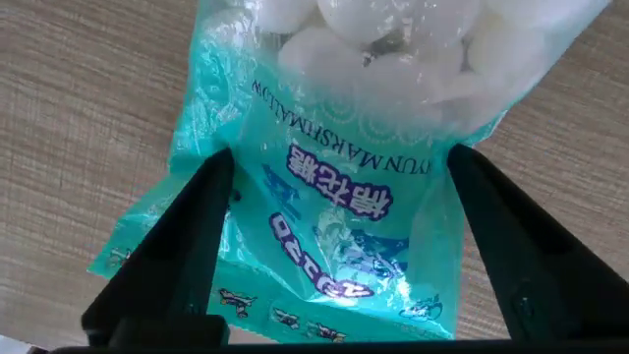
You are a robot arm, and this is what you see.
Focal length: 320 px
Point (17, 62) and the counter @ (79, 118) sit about 3.2 cm from each other.
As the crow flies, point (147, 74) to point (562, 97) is 17.2 cm.
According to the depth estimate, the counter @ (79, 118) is 14.2 cm from the camera.
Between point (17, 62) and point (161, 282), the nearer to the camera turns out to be point (161, 282).
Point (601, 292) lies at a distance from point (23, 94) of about 21.1 cm.
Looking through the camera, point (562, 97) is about 12.9 cm away.
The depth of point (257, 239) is 12.3 cm.
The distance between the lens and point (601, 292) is 6.8 cm.
